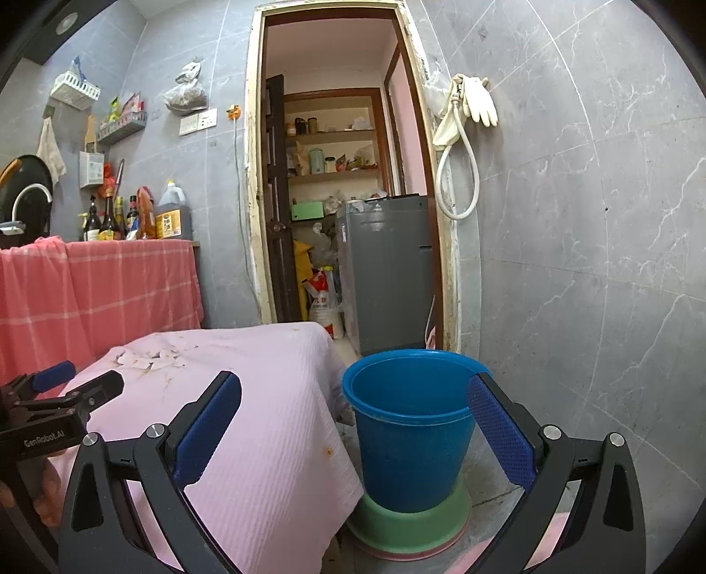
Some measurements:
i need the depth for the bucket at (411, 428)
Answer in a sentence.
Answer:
The distance between the camera and the bucket at (411, 428) comes out to 33.4 cm.
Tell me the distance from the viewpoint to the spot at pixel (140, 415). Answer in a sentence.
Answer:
The photo places the spot at pixel (140, 415) at a depth of 21.2 cm.
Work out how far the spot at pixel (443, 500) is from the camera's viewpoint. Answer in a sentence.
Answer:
From the viewpoint of this photo, the spot at pixel (443, 500) is 41.0 cm away.
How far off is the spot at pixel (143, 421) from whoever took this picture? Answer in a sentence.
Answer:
The spot at pixel (143, 421) lies at roughly 20.3 cm from the camera.
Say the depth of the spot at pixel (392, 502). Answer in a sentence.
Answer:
The spot at pixel (392, 502) has a depth from the camera of 40.5 cm.
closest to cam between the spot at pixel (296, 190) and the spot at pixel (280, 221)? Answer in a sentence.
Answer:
Looking at the spot at pixel (296, 190) and the spot at pixel (280, 221), what sits nearer the lens is the spot at pixel (280, 221).
